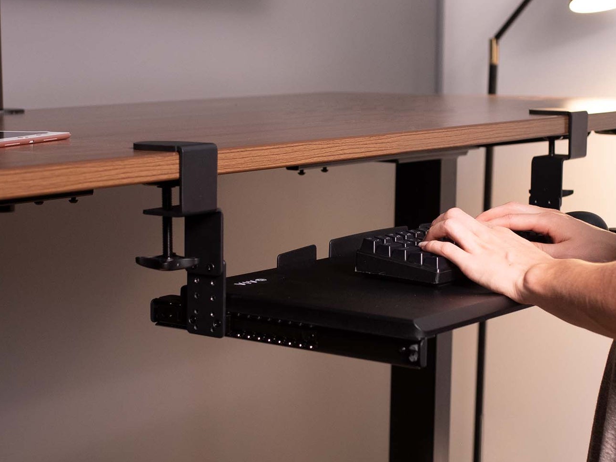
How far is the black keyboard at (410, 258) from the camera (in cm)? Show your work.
Edges: (355, 261), (461, 274)
Physical size: about 11.5 cm
Size in pixels = sqrt((461 - 355)^2 + (274 - 261)^2) = 107 px
Focal length: about 1110 px
Depth = focal length * physical size / size in pixels = 1110 * 11.5 / 107 = 119.3 cm
